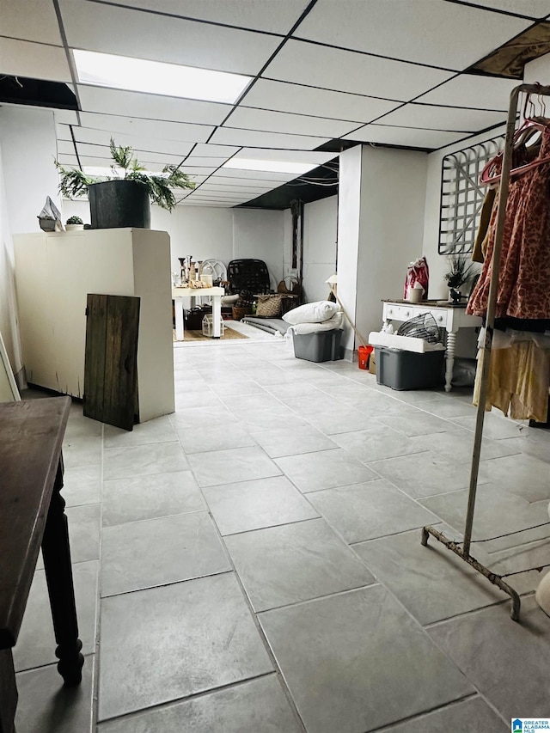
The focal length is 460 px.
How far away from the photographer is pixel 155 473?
2.60 meters

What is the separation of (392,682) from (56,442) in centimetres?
110

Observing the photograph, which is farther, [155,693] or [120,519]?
[120,519]

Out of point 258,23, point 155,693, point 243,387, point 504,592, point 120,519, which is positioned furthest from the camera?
point 243,387

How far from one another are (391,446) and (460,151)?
356 centimetres

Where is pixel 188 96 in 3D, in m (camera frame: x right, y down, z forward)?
(-0.69, -2.15, 3.71)

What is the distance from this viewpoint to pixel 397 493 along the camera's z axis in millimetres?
2357

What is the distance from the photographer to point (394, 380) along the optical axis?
4430mm

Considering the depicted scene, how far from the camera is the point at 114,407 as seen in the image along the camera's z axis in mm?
3354

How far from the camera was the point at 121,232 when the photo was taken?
3.30 meters

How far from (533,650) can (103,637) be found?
131cm

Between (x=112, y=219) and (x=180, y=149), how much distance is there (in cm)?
250

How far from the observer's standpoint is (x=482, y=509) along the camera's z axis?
7.27 feet

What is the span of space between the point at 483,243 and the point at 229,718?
197 centimetres

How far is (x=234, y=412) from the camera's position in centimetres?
374

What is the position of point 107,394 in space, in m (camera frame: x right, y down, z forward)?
(-1.22, 0.21, 3.40)

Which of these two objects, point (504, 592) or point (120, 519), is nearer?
point (504, 592)

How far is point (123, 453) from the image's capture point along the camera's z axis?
288cm

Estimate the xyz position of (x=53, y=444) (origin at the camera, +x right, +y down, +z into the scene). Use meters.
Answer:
(-0.50, 0.18, 1.05)

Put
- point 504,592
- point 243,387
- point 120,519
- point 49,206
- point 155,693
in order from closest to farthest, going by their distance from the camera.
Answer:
1. point 155,693
2. point 504,592
3. point 120,519
4. point 49,206
5. point 243,387

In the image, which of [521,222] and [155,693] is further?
[521,222]

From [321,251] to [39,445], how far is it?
865 centimetres

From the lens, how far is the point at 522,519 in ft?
6.97
